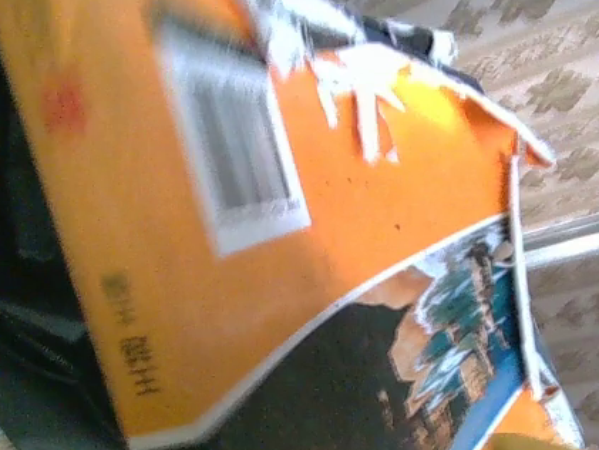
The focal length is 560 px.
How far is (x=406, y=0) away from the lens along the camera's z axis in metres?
0.540

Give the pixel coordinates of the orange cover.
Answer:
(181, 198)

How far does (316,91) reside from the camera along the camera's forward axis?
0.350 ft

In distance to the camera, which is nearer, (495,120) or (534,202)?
(495,120)

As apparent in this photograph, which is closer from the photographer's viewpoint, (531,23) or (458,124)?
(458,124)

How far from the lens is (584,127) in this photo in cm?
65.6

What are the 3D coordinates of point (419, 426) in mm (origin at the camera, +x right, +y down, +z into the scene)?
(26, 43, 115)

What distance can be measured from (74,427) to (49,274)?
3.08 inches

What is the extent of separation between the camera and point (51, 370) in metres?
0.270

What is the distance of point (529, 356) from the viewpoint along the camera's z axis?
0.549 ft

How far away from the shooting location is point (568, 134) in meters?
0.667

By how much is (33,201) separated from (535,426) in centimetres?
22.8

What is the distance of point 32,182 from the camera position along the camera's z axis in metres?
0.262

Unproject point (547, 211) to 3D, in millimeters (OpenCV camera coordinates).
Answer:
(371, -21, 799)

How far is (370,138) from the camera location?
122 millimetres

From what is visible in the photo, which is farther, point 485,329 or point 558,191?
point 558,191

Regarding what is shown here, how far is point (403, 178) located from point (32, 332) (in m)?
0.207

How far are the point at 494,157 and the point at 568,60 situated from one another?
49.7 centimetres
